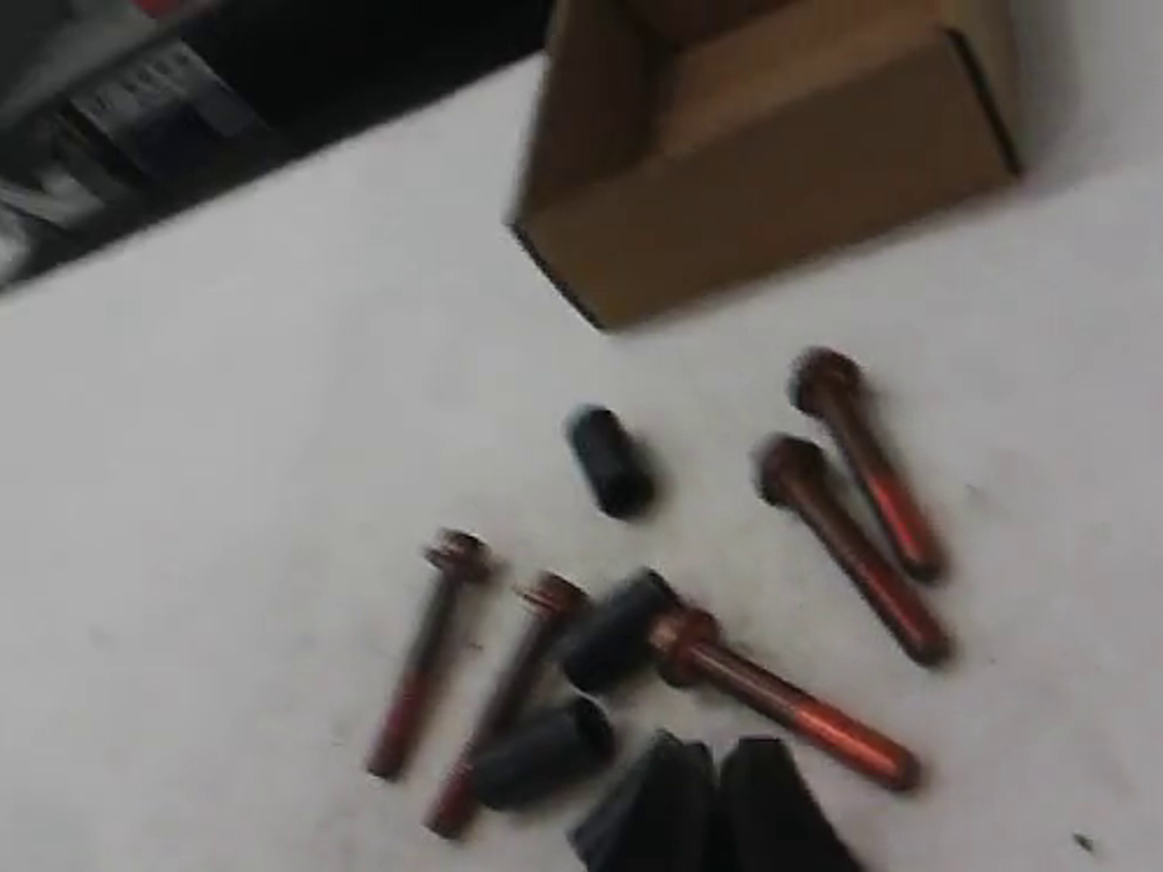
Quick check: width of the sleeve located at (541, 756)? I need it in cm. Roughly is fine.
2
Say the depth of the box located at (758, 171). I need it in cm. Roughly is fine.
33
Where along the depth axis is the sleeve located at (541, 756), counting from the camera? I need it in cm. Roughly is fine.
28
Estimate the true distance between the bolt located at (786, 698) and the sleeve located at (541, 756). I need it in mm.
65
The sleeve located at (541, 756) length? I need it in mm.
39
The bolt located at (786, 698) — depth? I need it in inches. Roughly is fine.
10
